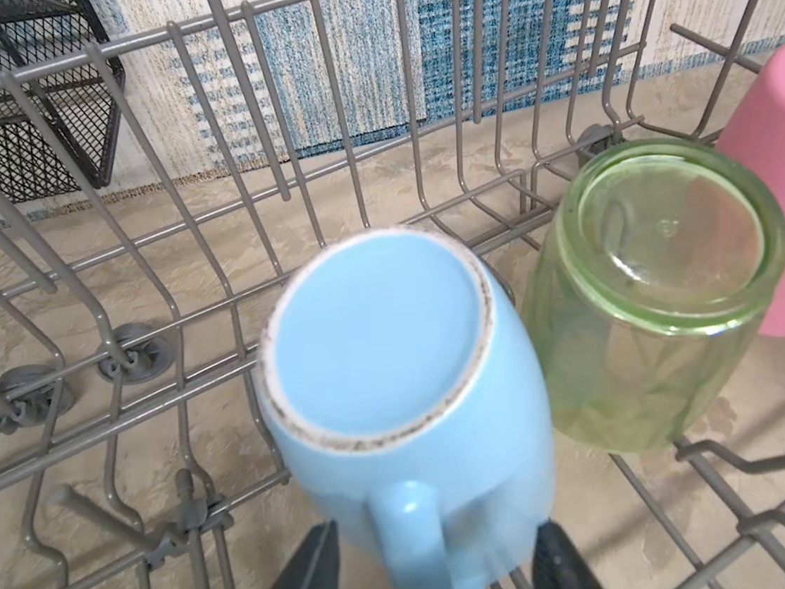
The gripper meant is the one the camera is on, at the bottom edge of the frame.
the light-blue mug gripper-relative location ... Left: 0.7 cm, up: 2.4 cm, forward: 2.2 cm.
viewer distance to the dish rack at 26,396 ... 24.3 cm.
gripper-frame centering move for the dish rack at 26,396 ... Left: 20.7 cm, down: 7.2 cm.
